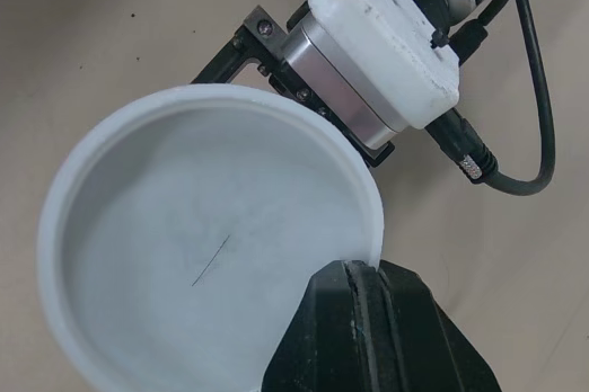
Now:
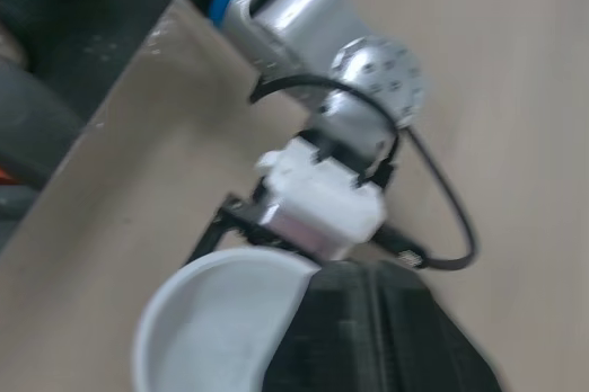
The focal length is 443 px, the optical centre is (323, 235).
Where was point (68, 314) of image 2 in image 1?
[41, 113]
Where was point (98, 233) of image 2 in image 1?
[91, 20]
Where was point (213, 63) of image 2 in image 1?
out of view
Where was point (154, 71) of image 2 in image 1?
out of view
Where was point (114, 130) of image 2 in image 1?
out of view
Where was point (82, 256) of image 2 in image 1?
[68, 44]
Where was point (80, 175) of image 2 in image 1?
out of view
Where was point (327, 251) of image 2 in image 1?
[367, 127]
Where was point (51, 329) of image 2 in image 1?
[18, 126]
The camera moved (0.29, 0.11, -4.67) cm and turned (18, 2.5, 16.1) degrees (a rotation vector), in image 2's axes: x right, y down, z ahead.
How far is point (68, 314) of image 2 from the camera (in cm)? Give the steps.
Same point in image 1: (41, 113)
Lens distortion: small
Corrected for the turn = (41, 113) rotated by (-18, -2.5, -16.1) degrees = (12, 339)
Parallax in x = 12 - 68 = -56 px
Pixels from centre = 12 - 323 = -311 px
Depth = (focal length × move right - pixels from centre × move ahead) / parallax = (443 × 0.29 - (-311) × (-4.67)) / (-56) = (128.47 - 1452.37) / (-56) = -1323.9 / (-56) = 23.6 cm
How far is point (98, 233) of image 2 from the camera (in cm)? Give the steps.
Same point in image 1: (91, 20)
Lens distortion: small
Corrected for the turn = (91, 20) rotated by (-18, -2.5, -16.1) degrees = (54, 238)
Parallax in x = 54 - 98 = -44 px
Pixels from centre = 54 - 323 = -269 px
Depth = (focal length × move right - pixels from centre × move ahead) / parallax = (443 × 0.29 - (-269) × (-4.67)) / (-44) = (128.47 - 1256.23) / (-44) = -1127.76 / (-44) = 25.6 cm
